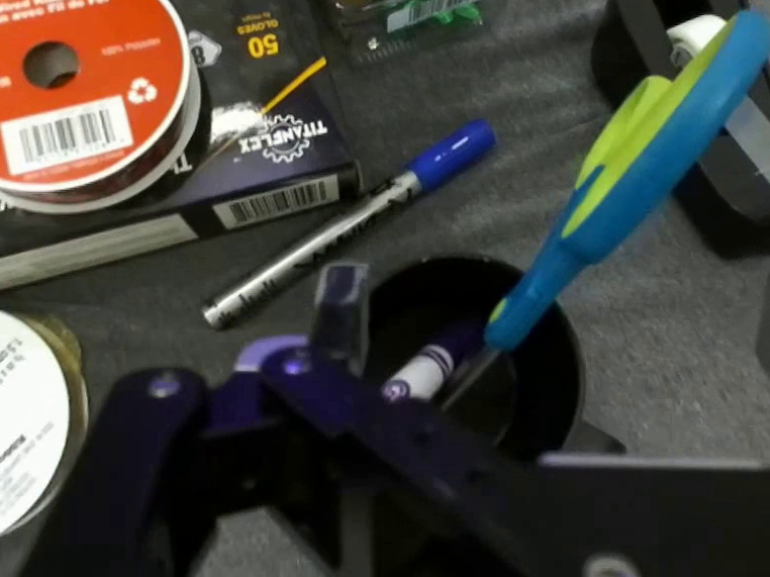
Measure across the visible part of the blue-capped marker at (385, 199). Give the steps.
Physical size ≈ 15.9 cm
Endpoints: (206, 319), (491, 129)
Size in pixels = √((491 - 206)² + (319 - 129)²) = 343 px
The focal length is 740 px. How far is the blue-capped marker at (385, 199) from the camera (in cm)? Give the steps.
Depth = focal length · physical size / size in pixels = 740 · 15.9 / 343 = 34.3 cm
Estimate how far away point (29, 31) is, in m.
0.277
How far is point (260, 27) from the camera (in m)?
0.318
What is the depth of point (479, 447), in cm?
9.0
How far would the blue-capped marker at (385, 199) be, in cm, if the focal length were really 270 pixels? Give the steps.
Depth = focal length · physical size / size in pixels = 270 · 15.9 / 343 = 12.5 cm
